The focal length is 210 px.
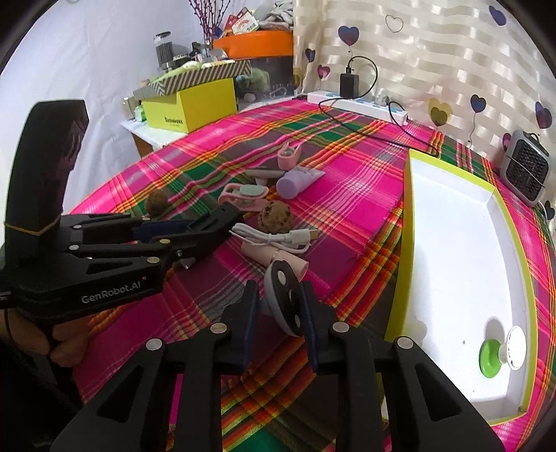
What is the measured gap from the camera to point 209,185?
240 mm

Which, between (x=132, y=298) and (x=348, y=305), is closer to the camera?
(x=132, y=298)

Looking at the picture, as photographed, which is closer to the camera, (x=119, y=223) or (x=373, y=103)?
(x=119, y=223)

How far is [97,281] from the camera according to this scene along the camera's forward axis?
6.9 cm

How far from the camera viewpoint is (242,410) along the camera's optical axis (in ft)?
0.303

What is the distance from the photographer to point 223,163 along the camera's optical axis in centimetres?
27.0

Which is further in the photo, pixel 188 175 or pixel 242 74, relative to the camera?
pixel 242 74

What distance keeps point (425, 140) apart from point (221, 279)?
1.442ft

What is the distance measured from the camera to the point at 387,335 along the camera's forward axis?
11.0cm

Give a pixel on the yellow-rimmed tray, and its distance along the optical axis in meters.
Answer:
(410, 223), 0.144 meters

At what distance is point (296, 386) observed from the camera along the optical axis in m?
0.102

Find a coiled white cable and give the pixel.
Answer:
(275,238)

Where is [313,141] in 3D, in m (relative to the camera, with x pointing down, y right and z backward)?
(-0.139, 0.057, -0.301)

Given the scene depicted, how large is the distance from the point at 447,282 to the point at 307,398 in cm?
14.1

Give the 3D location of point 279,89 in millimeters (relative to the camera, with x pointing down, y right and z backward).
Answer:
(-418, 10, -520)

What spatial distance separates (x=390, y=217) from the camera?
0.615ft

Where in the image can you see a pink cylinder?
[275, 256]

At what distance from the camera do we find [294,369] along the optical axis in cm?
11.0

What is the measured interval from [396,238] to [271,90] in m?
0.546

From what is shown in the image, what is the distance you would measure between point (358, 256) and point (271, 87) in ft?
1.818
